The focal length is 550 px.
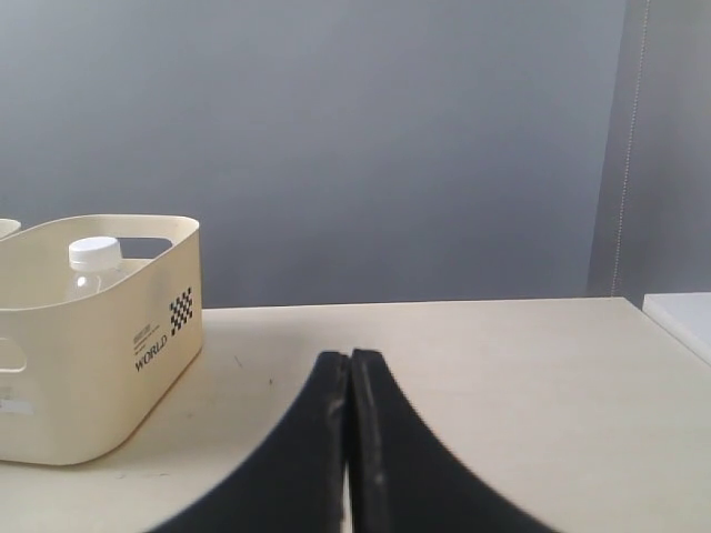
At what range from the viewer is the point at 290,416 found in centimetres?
8.7

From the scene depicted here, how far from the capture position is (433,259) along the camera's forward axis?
1.052 m

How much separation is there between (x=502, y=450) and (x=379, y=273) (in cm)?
62.9

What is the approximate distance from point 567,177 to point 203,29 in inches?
26.73

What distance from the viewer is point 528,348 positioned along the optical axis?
0.608 m

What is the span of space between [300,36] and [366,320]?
504 millimetres

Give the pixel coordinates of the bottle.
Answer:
[91, 263]

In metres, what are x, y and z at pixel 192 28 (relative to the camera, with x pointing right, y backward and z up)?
(-0.263, -0.899, 0.351)

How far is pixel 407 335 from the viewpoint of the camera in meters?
0.639

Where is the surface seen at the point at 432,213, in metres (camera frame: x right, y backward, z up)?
(0.147, -1.020, 0.055)

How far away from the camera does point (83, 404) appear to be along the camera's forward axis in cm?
42.3

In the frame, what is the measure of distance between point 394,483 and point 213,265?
3.353 feet

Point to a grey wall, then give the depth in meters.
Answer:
[389, 132], 0.966 meters

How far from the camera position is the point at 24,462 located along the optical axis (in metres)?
0.441

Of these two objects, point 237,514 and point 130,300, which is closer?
point 237,514

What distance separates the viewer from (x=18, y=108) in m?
0.942

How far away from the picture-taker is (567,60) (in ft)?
3.047

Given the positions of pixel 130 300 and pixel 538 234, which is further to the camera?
pixel 538 234

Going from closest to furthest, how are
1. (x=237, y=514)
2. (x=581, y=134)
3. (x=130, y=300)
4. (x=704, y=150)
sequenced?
(x=237, y=514), (x=130, y=300), (x=704, y=150), (x=581, y=134)
